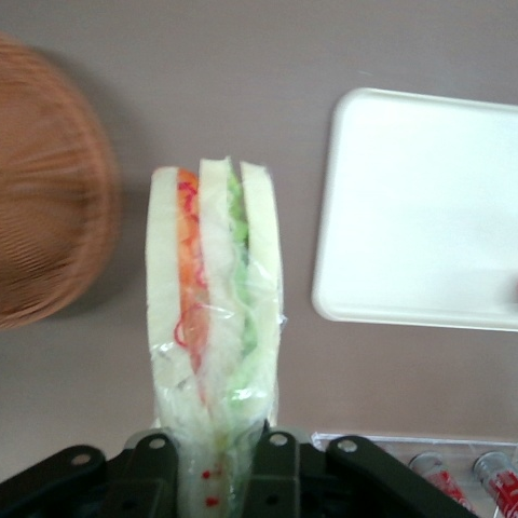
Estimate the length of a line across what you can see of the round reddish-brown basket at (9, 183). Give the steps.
Physical span ≈ 27.8 cm
Edge pixels: (26, 48), (26, 323)
Apparent span = 323 − 48 = 275 px
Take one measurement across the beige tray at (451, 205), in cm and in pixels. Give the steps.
Physical span ≈ 26.7 cm
Edge pixels: (462, 327), (486, 102)
Apparent span = √((486 − 462)² + (327 − 102)²) = 226 px
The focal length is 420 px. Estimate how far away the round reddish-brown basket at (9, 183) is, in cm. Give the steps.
Distance = focal length × physical span ÷ apparent span = 420 × 27.8 ÷ 275 = 42.5 cm
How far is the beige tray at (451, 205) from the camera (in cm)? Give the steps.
Distance = focal length × physical span ÷ apparent span = 420 × 26.7 ÷ 226 = 49.6 cm
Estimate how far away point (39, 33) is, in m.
0.411
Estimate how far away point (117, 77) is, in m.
0.427
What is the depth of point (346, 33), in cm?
43.1
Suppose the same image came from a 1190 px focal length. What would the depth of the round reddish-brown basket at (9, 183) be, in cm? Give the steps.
Distance = focal length × physical span ÷ apparent span = 1190 × 27.8 ÷ 275 = 120.3 cm
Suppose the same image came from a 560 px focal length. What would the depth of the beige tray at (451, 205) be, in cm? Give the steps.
Distance = focal length × physical span ÷ apparent span = 560 × 26.7 ÷ 226 = 66.2 cm
